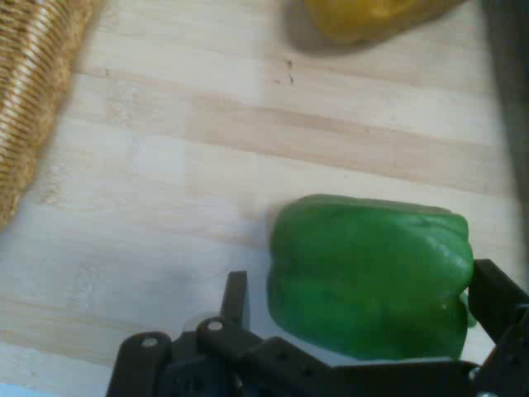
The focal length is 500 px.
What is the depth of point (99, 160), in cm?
25.2
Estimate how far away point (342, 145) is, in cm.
24.6
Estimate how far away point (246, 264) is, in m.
0.244
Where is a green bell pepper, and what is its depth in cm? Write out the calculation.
Pixel: (369, 276)
Edge pixels: (270, 270), (466, 287)
Apparent span = sqrt((466 - 270)**2 + (287 - 270)**2) = 197 px
True span ~ 6.8 cm
Depth = focal length * true span / apparent span = 500 * 6.8 / 197 = 17.3 cm
